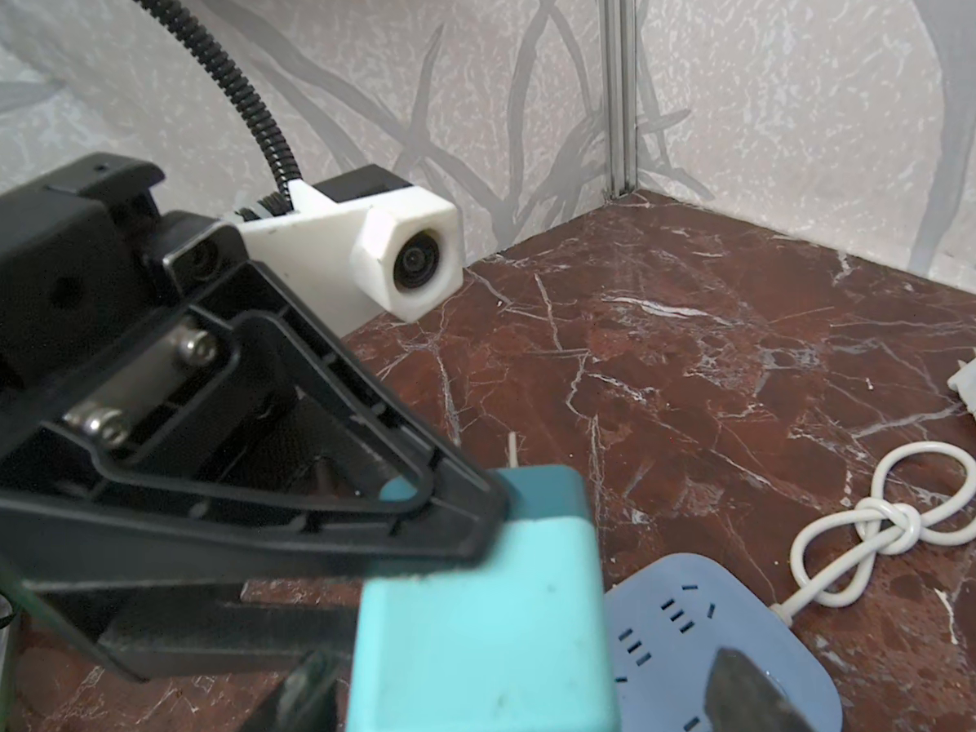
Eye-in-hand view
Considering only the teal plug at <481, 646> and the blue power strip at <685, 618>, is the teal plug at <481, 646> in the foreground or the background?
the foreground

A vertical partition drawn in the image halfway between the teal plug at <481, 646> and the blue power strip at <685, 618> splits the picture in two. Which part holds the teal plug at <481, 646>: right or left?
left

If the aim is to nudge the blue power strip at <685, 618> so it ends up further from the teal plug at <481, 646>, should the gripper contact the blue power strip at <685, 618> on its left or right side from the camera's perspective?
left

